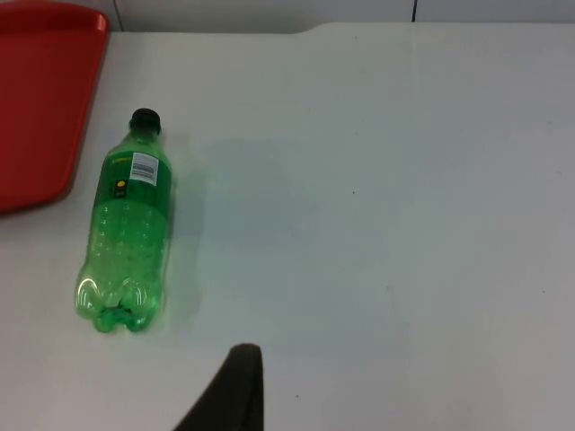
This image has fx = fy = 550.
[request] Does a 2.1 inches opening suffice to grasp the bottle across its width?
[reply] No
[request] Looking at this photo, what's the depth of the bottle in inches?
[reply] 17.4 inches
